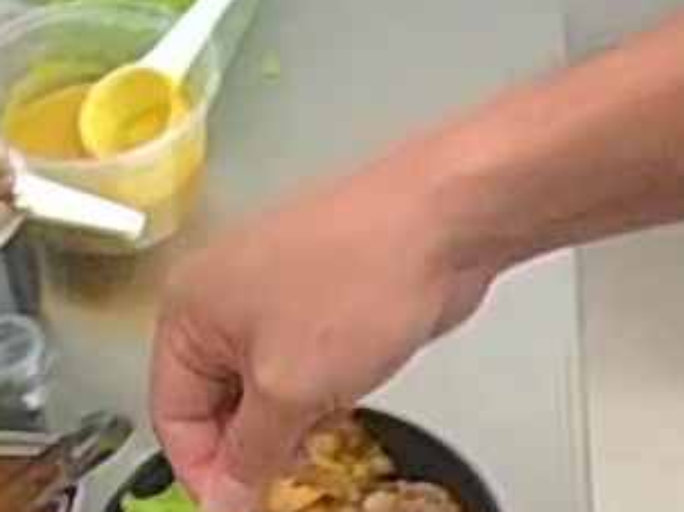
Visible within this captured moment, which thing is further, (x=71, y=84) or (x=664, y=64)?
(x=71, y=84)

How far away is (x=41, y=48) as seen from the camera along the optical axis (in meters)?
0.852

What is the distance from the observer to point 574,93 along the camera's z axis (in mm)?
397

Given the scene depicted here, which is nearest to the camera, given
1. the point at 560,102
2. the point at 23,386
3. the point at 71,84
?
the point at 560,102

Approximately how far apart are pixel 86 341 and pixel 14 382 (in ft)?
0.642

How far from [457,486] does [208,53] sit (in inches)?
12.37

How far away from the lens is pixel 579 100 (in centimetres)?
39.7

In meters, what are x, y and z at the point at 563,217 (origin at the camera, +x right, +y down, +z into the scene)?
(0.066, -0.011, 0.417)

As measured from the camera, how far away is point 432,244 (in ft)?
1.336

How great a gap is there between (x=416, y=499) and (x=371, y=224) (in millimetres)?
259

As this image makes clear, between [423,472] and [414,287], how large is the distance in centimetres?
25.0

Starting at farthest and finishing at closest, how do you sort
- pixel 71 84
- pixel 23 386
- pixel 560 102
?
pixel 71 84 > pixel 23 386 > pixel 560 102

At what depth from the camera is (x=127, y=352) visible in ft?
2.788

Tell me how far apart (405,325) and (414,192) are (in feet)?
0.129

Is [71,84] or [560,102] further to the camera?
[71,84]

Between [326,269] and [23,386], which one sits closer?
[326,269]

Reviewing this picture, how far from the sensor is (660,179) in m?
0.412

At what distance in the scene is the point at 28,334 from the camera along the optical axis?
65.3cm

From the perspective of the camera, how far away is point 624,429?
162.3cm

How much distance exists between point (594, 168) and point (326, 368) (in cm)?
9.7

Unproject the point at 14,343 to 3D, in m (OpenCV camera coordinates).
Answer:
(-0.148, 0.040, 0.651)

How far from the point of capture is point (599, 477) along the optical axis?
5.309 feet

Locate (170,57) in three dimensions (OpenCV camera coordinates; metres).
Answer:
(-0.096, -0.112, 0.821)
